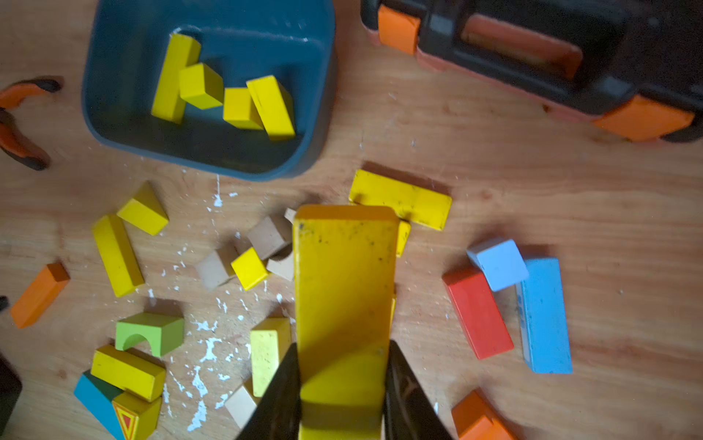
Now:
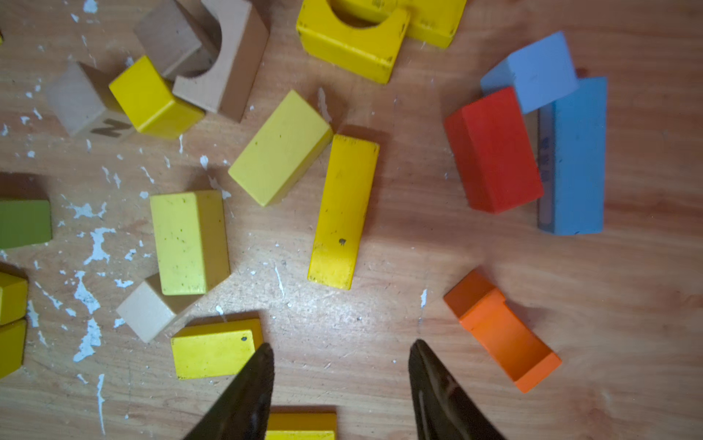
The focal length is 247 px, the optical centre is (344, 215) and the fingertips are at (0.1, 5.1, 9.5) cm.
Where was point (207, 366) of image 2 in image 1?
out of view
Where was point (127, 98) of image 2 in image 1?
[240, 271]
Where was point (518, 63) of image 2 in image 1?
[484, 260]
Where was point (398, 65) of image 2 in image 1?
[407, 239]
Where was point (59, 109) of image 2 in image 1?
[202, 275]
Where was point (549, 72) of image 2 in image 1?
[507, 266]
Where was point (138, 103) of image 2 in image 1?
[246, 274]
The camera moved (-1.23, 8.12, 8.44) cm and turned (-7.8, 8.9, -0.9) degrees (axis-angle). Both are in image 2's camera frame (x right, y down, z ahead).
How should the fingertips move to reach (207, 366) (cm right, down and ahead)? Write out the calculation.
Match in image 1: out of view, so can't triangulate
Depth ≈ 17.4 cm
Right of the camera ≈ -9.7 cm
Down from the camera ≈ 9.9 cm
From the fingertips = (right, down, depth) − fingertips = (-9.7, 9.9, 17.4) − (0.1, 5.1, 9.5) = (-9.8, 4.8, 7.9) cm
If I closed now, would that point be between the fingertips? no
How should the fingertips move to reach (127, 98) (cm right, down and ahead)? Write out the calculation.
Match in image 1: (240, 271)
Lens distortion: small, but non-square pixels can throw off triangulation
Depth ≈ 14.3 cm
Right of the camera ≈ -12.6 cm
Down from the camera ≈ -6.3 cm
From the fingertips = (right, down, depth) − fingertips = (-12.6, -6.3, 14.3) − (0.1, 5.1, 9.5) = (-12.7, -11.4, 4.8) cm
If I closed now, would that point be between the fingertips? no
